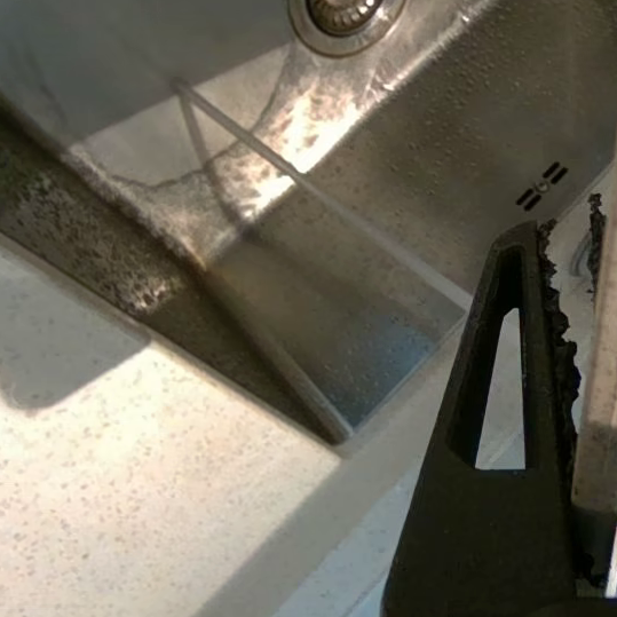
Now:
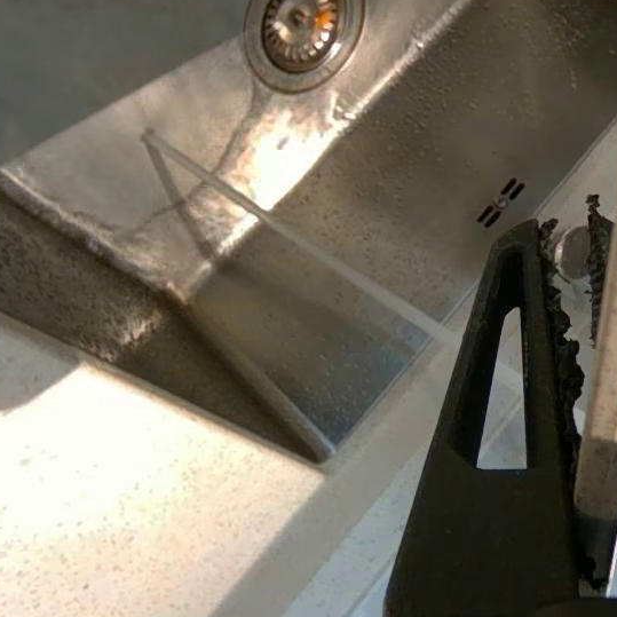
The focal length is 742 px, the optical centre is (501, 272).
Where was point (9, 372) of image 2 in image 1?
[22, 310]
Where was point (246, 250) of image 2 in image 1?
[272, 218]
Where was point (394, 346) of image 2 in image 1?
[420, 328]
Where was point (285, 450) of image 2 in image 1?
[303, 428]
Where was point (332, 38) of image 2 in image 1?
[377, 3]
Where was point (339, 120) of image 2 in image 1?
[377, 90]
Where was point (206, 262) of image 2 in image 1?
[229, 228]
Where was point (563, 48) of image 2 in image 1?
[615, 31]
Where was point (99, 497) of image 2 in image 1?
[107, 460]
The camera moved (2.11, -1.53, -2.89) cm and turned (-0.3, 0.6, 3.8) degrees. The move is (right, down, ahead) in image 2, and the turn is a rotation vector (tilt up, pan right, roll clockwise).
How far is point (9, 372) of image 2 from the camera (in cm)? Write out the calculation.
In image 1: (22, 310)
Lens distortion: small
Without the rotation = (22, 310) rotated by (0.3, -0.6, -3.8) degrees = (15, 338)
Disparity in y = 338 - 372 = -34 px
Pixels from centre = 338 - 272 = 66 px
Depth = (focal length · move down - pixels from centre · move ahead) / disparity = (742 · (-1.53) - 66 · (-2.89)) / (-34) = (-1135.26 - (-190.74)) / (-34) = -944.52 / (-34) = 27.8 cm
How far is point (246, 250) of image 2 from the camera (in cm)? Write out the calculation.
In image 1: (272, 218)
Lens distortion: small
Without the rotation = (272, 218) rotated by (0.3, -0.6, -3.8) degrees = (260, 230)
Disparity in y = 230 - 250 = -20 px
Pixels from centre = 230 - 272 = -42 px
Depth = (focal length · move down - pixels from centre · move ahead) / disparity = (742 · (-1.53) - (-42) · (-2.89)) / (-20) = (-1135.26 - 121.38) / (-20) = -1256.64 / (-20) = 62.8 cm
